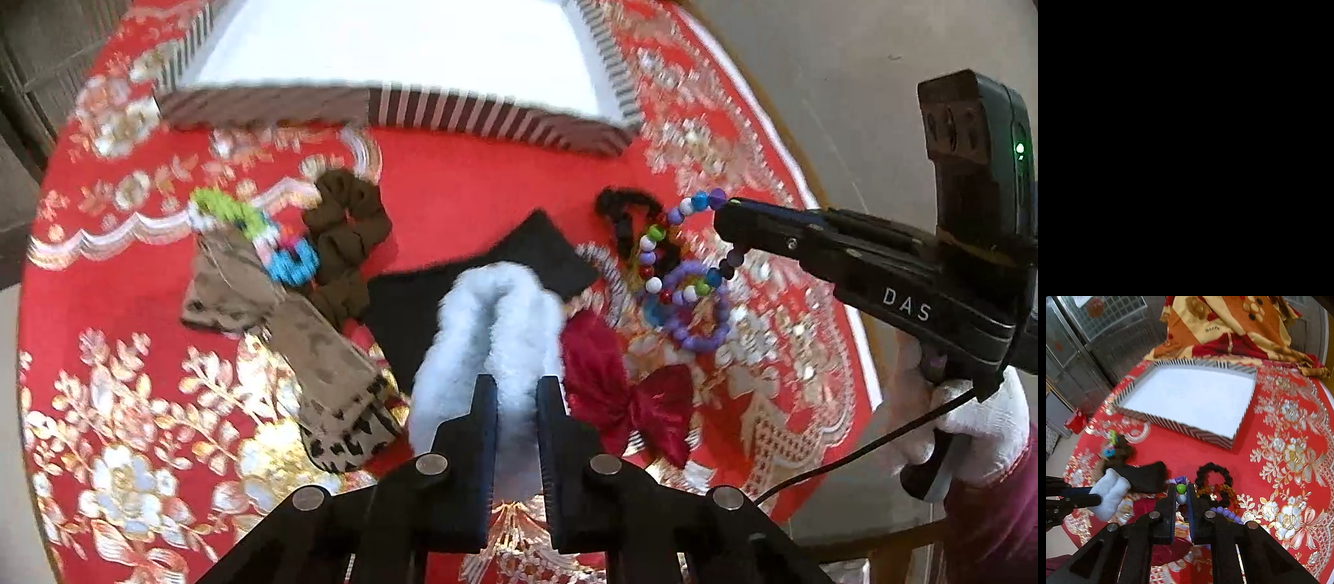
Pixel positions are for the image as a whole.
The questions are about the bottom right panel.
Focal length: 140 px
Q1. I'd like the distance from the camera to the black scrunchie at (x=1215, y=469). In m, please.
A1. Maybe 0.202 m.

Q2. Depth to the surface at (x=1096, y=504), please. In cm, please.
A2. Roughly 14.0 cm from the viewpoint.

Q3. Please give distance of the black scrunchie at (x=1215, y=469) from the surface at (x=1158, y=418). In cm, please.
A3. Just about 13.7 cm.

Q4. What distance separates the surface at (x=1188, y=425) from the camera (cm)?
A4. It's about 21.9 cm away.

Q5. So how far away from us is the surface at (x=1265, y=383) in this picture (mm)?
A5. Its depth is about 296 mm.

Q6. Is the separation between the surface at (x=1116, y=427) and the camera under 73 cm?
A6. yes

